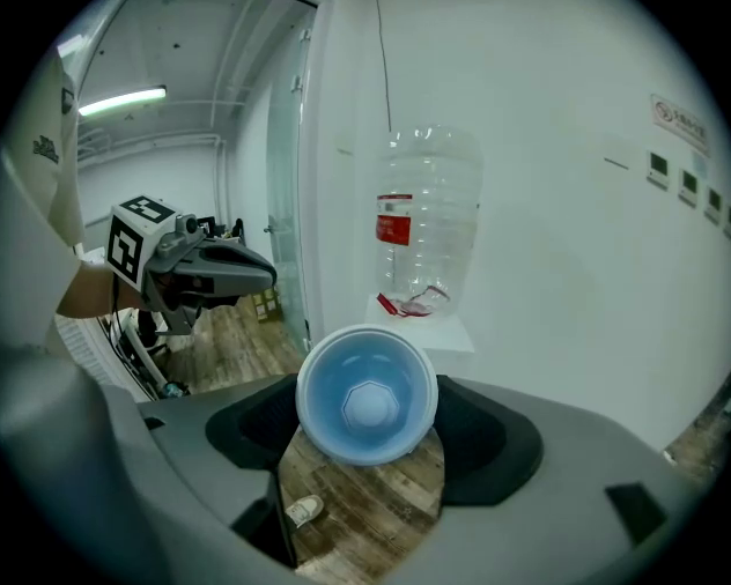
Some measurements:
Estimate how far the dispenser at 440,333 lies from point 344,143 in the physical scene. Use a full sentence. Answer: The estimated distance from the dispenser at 440,333 to point 344,143 is 34.9 in.
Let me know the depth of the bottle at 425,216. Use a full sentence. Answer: The depth of the bottle at 425,216 is 12.2 in.
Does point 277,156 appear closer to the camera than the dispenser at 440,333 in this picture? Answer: No
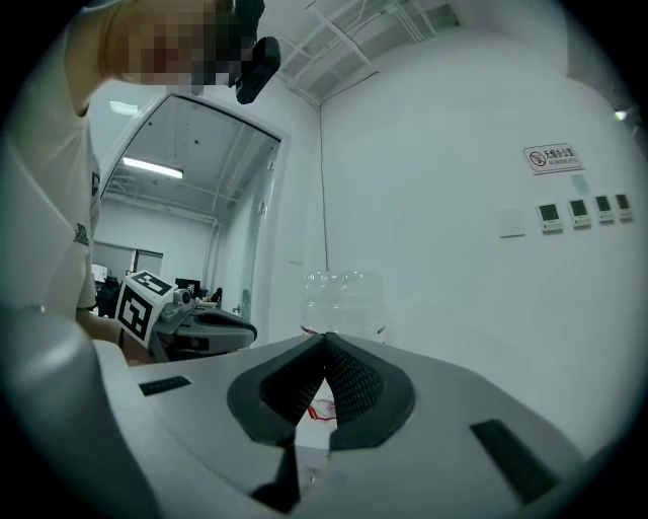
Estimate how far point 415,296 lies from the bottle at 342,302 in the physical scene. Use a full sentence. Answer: The estimated distance from point 415,296 to the bottle at 342,302 is 13.1 in.
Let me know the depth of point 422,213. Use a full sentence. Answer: The depth of point 422,213 is 20.6 in.
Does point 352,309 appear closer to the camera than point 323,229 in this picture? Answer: Yes
